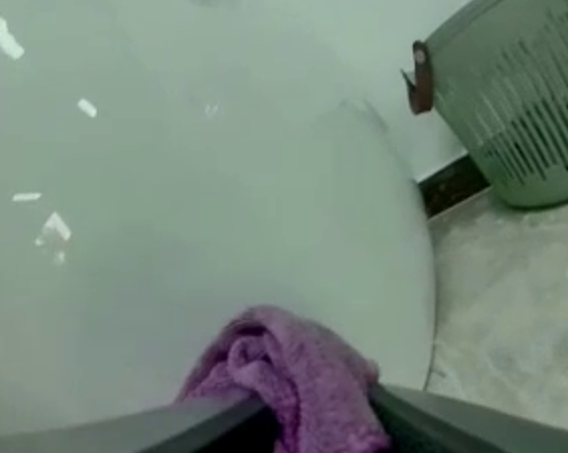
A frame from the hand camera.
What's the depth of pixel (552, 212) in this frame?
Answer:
13.4 in
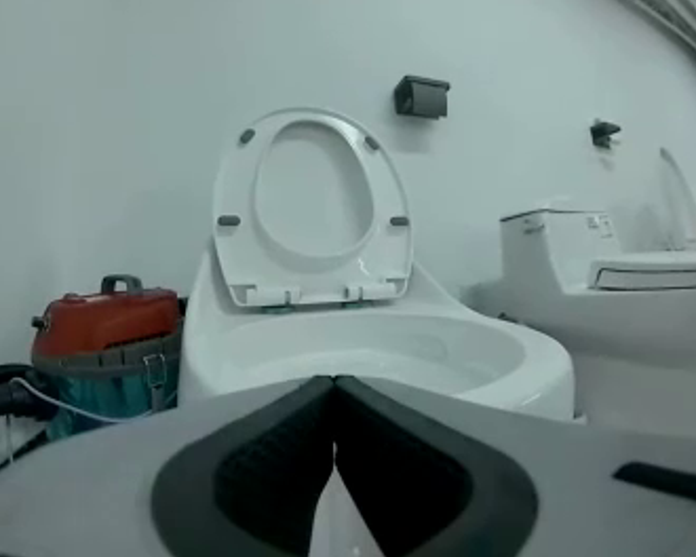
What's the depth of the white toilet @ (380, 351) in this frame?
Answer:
20.5 in
